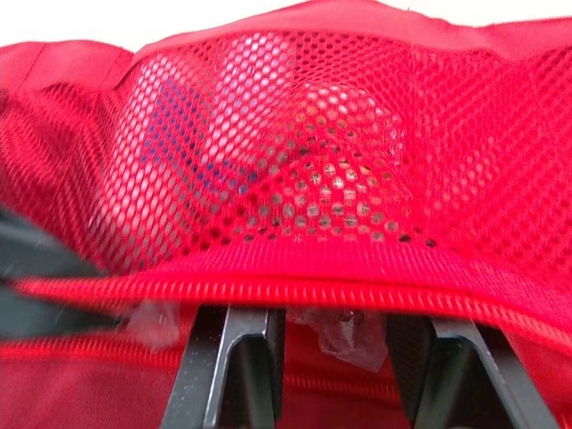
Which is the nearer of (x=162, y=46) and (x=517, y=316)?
(x=517, y=316)

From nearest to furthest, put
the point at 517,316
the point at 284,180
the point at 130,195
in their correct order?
the point at 517,316
the point at 284,180
the point at 130,195

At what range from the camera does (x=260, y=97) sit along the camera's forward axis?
0.108m

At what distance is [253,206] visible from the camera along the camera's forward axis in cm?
8.5

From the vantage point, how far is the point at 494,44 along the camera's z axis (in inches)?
5.36

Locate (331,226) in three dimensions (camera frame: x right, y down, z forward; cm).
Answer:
(1.0, 0.3, 8.4)

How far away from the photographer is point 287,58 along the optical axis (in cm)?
12.1

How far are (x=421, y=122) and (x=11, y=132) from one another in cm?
14.8

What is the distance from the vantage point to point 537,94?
0.118 m

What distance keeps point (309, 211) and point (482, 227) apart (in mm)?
42

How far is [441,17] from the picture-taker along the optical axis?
0.162m

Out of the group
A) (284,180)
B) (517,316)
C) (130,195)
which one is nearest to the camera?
(517,316)

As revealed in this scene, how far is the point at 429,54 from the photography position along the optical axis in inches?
4.96

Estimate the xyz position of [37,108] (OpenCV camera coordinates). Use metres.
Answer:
(-0.103, -0.043, 0.143)

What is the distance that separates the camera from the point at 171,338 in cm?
8.5

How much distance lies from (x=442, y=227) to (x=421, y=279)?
0.026 meters

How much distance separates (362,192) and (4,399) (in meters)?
0.115

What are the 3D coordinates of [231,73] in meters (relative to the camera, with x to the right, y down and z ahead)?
(-0.019, -0.046, 0.117)

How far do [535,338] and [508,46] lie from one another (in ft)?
0.405

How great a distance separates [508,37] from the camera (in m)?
0.142

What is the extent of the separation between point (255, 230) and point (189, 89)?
0.062 metres

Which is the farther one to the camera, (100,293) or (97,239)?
(97,239)

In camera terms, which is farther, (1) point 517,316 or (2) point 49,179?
(2) point 49,179
